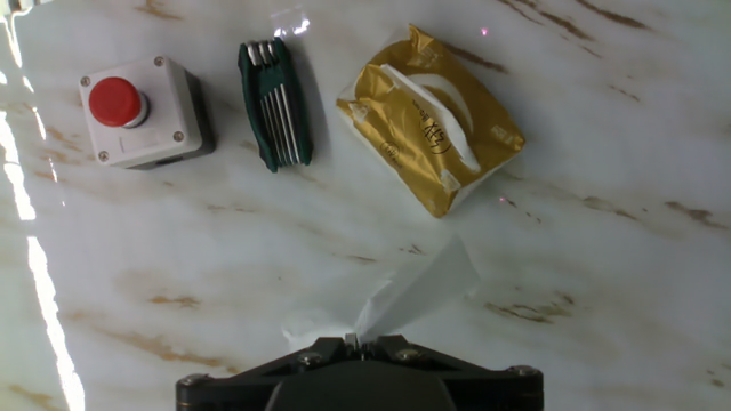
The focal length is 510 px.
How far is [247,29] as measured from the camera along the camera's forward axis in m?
0.449

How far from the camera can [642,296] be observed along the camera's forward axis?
0.440 metres

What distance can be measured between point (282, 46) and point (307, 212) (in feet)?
0.467

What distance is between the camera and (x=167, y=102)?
1.252 feet

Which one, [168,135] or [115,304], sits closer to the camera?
[168,135]

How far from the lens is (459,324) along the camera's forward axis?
0.443 m

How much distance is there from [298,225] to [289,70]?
132 mm

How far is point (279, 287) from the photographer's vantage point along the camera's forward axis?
1.465 feet

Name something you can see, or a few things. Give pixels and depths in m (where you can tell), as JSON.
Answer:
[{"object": "red button", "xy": [136, 109], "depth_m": 0.358}, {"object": "napkin", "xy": [425, 284]}]

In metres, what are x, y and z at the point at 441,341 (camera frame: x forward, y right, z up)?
(0.444, 0.062, -0.121)

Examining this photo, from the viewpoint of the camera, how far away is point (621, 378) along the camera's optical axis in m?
0.440

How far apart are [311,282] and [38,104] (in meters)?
0.284

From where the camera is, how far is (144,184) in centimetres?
45.0

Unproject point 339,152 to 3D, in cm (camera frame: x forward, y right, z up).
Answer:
(44.6, -2.5, 4.2)

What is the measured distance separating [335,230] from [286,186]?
0.057 meters

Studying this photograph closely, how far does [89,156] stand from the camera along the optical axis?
0.451 m
